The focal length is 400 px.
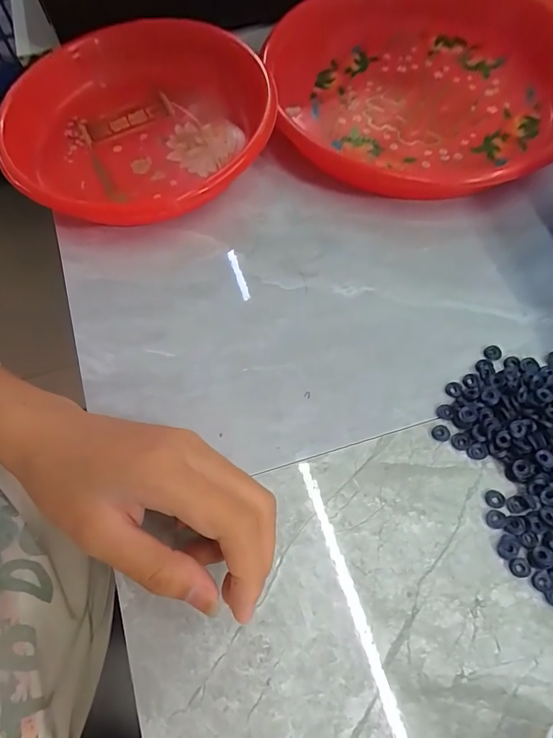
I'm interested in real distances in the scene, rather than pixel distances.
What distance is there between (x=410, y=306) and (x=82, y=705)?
37.7 cm

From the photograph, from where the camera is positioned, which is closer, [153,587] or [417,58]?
[153,587]

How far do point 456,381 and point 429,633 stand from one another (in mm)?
134

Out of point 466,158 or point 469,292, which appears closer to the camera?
point 469,292

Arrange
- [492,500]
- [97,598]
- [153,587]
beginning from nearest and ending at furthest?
1. [153,587]
2. [492,500]
3. [97,598]

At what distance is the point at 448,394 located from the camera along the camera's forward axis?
0.237 metres

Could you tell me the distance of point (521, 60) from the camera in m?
0.366

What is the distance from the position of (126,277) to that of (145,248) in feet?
0.092

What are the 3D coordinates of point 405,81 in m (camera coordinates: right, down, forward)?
(0.106, -0.239, 0.383)

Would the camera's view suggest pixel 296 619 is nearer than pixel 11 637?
Yes

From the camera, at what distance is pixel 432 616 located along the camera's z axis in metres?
0.181

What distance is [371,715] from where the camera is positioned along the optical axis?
161mm

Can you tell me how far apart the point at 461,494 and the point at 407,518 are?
0.032 metres

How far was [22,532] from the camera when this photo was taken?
0.255 m

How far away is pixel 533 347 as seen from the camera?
0.254 meters

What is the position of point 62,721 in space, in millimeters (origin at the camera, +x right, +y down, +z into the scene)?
(-145, 238, 234)

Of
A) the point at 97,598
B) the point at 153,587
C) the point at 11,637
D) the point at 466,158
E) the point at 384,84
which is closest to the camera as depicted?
the point at 153,587

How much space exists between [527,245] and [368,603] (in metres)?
0.255

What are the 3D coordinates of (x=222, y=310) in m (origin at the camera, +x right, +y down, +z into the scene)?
(-0.036, -0.035, 0.261)

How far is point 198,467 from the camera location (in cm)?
15.5

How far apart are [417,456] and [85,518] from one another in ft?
0.551

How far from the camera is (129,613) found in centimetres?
17.6

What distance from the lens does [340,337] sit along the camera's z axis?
0.842 ft
